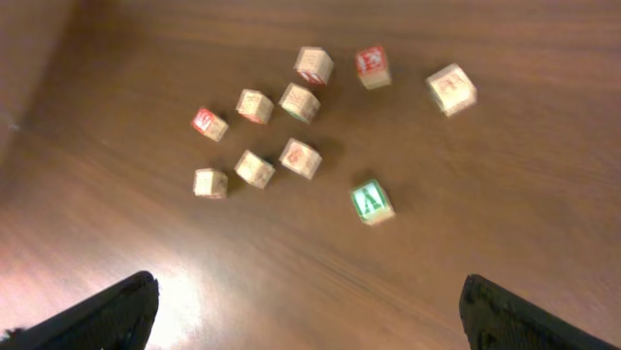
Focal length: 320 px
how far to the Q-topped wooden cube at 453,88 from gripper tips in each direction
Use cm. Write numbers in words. Right by fourteen centimetres, up by two centimetres, forward by twenty-four centimetres.
